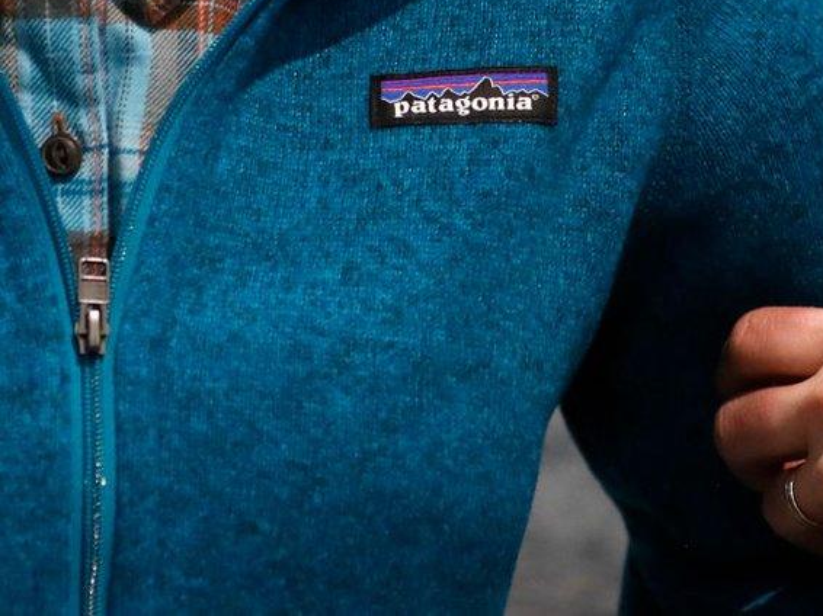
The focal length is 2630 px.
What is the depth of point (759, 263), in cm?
91.7
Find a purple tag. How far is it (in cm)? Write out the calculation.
Location: (464, 98)
Edge pixels: (370, 100), (556, 93)
Size in the image = √((556 - 370)² + (100 - 93)²) = 186 px
Actual size ≈ 5.8 cm
Depth = focal length × actual size / size in the image = 2630 × 5.8 / 186 = 82.0 cm
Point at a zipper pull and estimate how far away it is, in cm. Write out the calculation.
Location: (93, 305)
Edge pixels: (90, 355), (95, 256)
Size in the image = √((95 - 90)² + (355 - 256)²) = 99 px
Actual size ≈ 3.0 cm
Depth = focal length × actual size / size in the image = 2630 × 3.0 / 99 = 79.7 cm
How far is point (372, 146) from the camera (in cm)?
81.8
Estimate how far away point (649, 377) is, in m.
0.943
